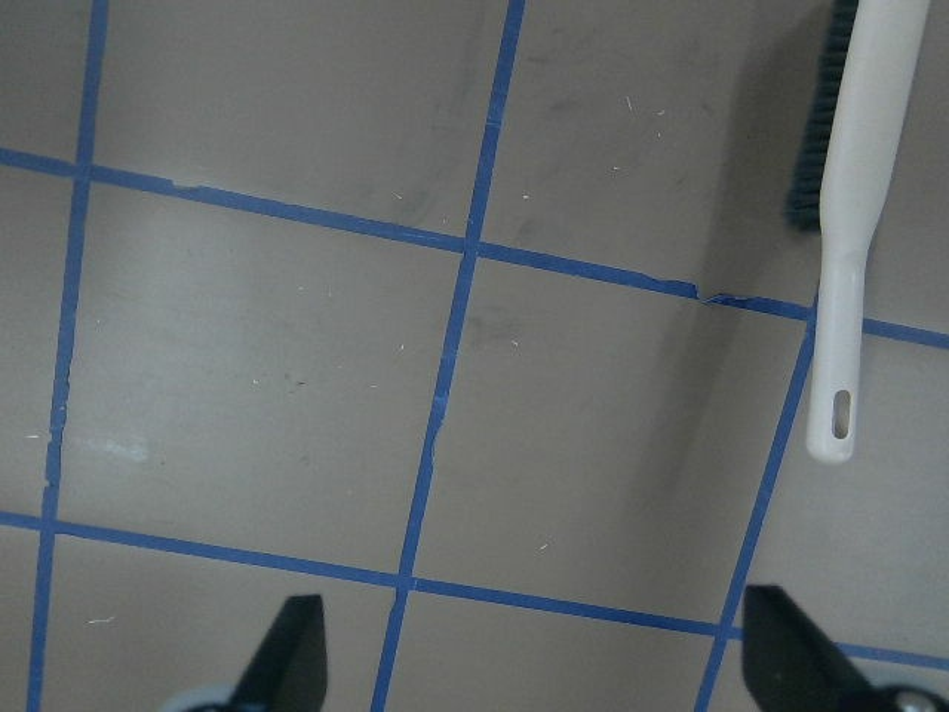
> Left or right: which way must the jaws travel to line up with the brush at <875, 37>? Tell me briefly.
Right, that's it.
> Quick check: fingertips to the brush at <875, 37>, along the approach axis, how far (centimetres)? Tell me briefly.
About 24.2 cm, forward only.
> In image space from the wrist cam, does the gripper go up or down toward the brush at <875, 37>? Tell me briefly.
Up from the camera's view.
